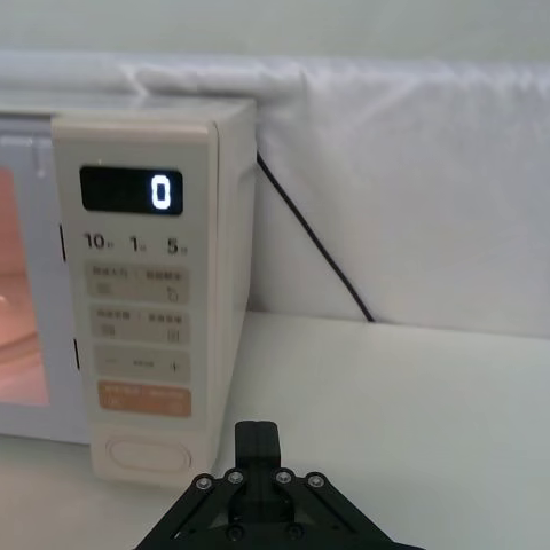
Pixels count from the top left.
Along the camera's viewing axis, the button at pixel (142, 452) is 11.7 in out.
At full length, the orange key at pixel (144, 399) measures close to 2.3 in.
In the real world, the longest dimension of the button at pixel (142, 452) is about 2.3 in.
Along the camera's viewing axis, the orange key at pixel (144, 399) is 11.0 in out.
